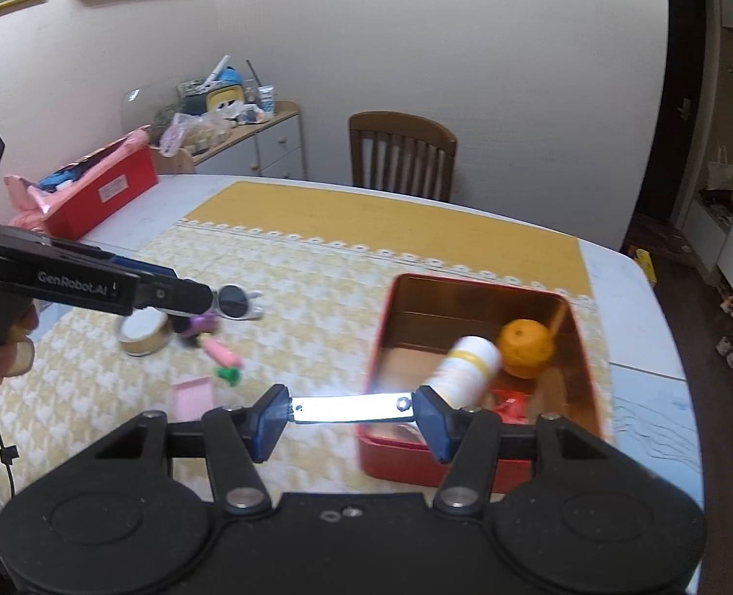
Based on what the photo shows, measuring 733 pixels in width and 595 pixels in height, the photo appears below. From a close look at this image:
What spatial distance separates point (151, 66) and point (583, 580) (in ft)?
4.39

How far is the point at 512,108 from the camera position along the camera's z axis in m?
1.02

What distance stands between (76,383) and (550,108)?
4.467ft

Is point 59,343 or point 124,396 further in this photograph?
point 59,343

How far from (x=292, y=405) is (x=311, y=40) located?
53.40 inches

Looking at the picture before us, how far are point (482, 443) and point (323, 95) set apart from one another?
4.515ft

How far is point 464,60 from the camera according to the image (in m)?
0.97

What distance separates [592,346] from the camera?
36.1 centimetres

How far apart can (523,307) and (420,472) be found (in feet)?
0.67

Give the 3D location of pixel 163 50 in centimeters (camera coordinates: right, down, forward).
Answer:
(-66.7, -84.1, 86.7)

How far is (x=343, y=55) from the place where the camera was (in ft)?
3.53

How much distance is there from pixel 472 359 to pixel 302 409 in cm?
19.2

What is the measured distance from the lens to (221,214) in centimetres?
61.0

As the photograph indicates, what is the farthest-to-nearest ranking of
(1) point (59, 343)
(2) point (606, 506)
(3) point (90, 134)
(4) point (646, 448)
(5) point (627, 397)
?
(3) point (90, 134)
(1) point (59, 343)
(5) point (627, 397)
(4) point (646, 448)
(2) point (606, 506)

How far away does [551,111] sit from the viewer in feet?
3.19

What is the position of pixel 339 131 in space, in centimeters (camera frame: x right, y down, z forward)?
(-9.8, -62.9, 127.3)

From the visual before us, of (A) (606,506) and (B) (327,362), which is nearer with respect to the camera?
(A) (606,506)

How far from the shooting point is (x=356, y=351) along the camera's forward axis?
0.37m

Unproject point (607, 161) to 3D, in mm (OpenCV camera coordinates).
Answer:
(839, -476, 993)

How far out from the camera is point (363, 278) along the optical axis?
17.99 inches

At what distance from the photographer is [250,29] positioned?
106.7 cm

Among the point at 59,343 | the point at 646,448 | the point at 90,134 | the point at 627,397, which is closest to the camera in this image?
the point at 646,448

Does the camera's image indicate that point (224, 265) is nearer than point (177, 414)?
No
